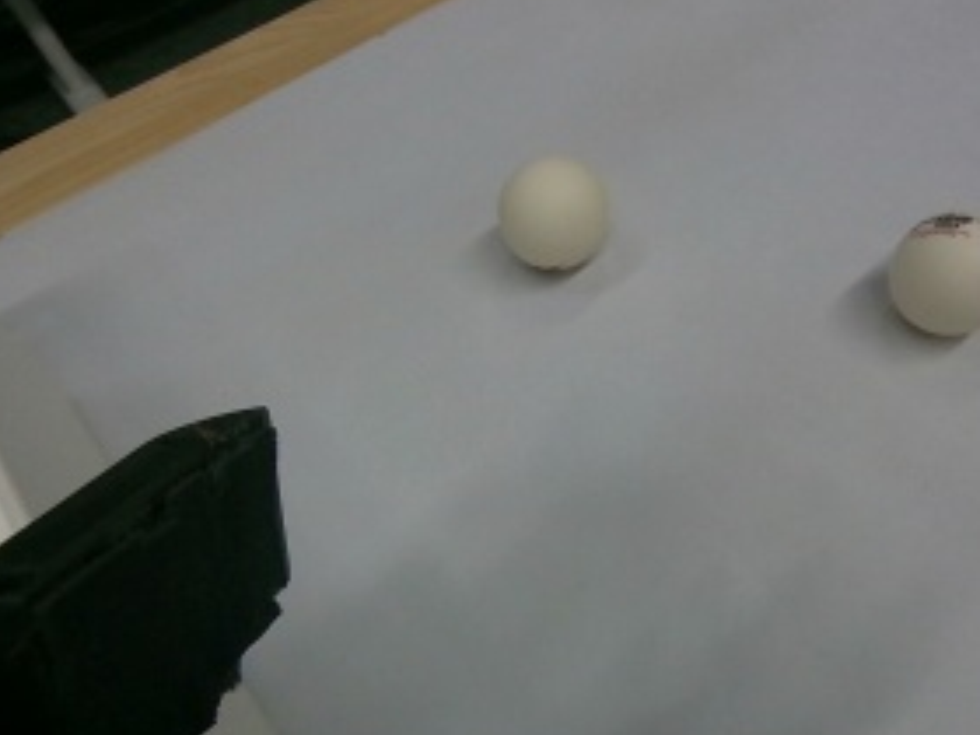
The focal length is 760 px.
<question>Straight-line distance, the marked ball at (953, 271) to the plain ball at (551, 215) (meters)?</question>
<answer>around 0.130 m</answer>
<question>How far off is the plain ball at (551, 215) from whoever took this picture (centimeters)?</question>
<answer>around 26.1 cm</answer>
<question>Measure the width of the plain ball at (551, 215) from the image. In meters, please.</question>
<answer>around 0.040 m</answer>
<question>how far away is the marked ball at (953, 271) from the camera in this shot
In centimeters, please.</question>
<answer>around 23.3 cm</answer>
